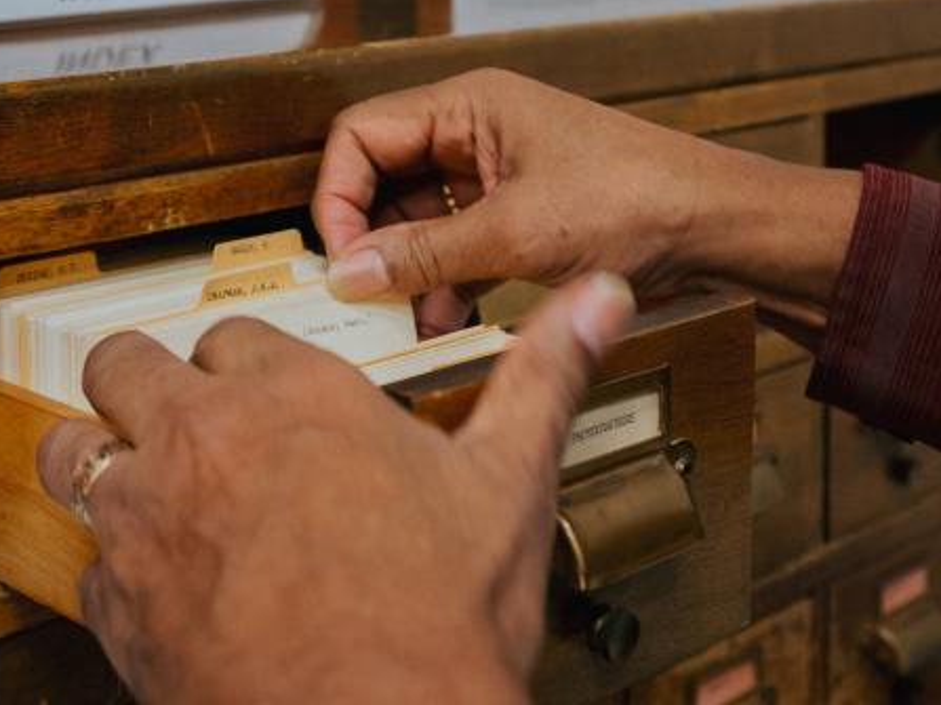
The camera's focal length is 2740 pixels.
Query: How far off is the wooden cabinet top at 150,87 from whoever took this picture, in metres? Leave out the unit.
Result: 1.102
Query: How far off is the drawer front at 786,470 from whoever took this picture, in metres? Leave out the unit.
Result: 1.460
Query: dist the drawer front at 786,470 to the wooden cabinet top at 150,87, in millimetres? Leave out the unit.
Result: 511
